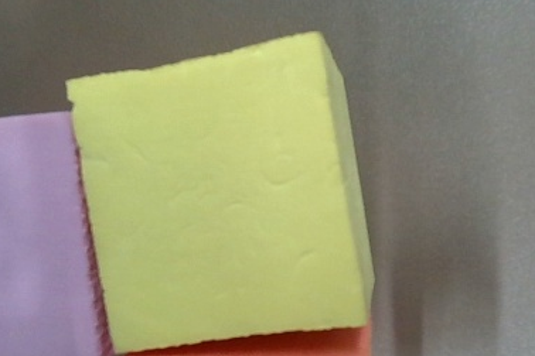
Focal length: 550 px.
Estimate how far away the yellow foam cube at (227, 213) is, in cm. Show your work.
Actual size: about 6.0 cm
Opposite edges: (200, 59), (248, 334)
Size in pixels = sqrt((248 - 200)^2 + (334 - 59)^2) = 279 px
Depth = focal length * actual size / size in pixels = 550 * 6.0 / 279 = 11.8 cm
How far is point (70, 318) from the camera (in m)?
0.126
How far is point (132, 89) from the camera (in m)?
0.119
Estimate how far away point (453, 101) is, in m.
0.167
